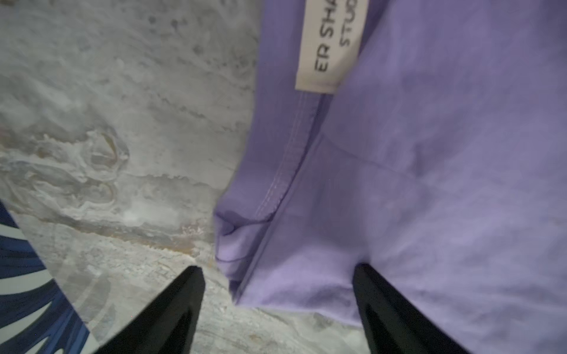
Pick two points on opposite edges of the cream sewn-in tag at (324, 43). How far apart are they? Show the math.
True size: about 1.8 cm
Edge pixels: (301, 41), (359, 48)
Size in pixels = sqrt((359 - 301)^2 + (48 - 41)^2) = 58 px
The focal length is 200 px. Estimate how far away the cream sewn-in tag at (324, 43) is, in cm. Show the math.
Distance = focal length * true size / size in pixels = 200 * 1.8 / 58 = 6.2 cm
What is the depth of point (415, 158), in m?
0.07
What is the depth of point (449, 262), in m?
0.08
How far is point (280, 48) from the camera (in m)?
0.07
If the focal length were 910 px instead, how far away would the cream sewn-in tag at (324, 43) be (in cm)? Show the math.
Distance = focal length * true size / size in pixels = 910 * 1.8 / 58 = 28.2 cm
